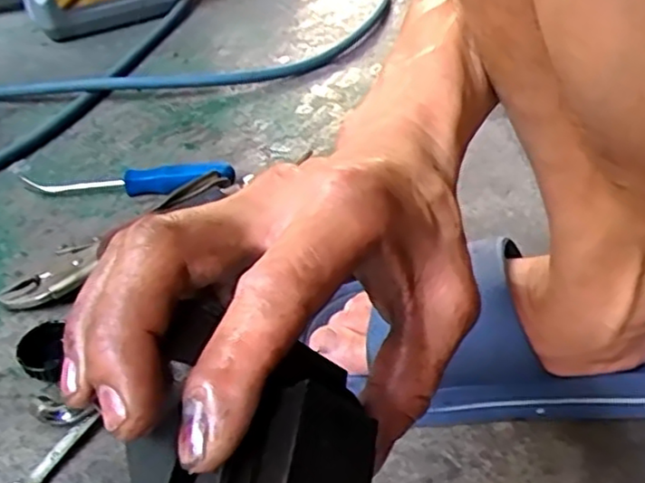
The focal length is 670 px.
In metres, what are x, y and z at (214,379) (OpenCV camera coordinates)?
(-0.026, 0.033, 0.158)

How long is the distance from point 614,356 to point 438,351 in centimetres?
22.4

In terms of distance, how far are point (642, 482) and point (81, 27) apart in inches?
33.03

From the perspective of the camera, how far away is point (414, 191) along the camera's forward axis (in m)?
0.233

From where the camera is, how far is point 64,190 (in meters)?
0.625

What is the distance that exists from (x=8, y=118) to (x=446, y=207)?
657 mm

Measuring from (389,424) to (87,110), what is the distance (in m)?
0.651

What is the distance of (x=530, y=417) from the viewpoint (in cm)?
42.0

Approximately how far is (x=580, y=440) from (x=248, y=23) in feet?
2.407

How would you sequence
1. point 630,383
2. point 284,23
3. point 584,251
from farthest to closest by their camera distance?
point 284,23 > point 630,383 > point 584,251

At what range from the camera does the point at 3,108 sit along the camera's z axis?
763mm

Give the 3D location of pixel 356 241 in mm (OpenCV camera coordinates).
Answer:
(10, 0, 189)

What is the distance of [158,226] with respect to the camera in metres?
0.182

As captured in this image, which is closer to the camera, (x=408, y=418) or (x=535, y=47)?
(x=408, y=418)

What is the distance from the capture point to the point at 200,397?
0.157 m

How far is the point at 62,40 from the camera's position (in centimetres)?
89.5

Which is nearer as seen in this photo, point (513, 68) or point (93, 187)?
point (513, 68)

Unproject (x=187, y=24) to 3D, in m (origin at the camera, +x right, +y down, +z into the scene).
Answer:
(-0.190, -0.304, 0.950)

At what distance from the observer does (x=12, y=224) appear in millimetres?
601

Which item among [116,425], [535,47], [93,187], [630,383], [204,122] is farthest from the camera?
[204,122]

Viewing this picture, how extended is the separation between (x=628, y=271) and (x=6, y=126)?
2.131ft

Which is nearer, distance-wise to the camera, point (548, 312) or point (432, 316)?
point (432, 316)

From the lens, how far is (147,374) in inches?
6.62
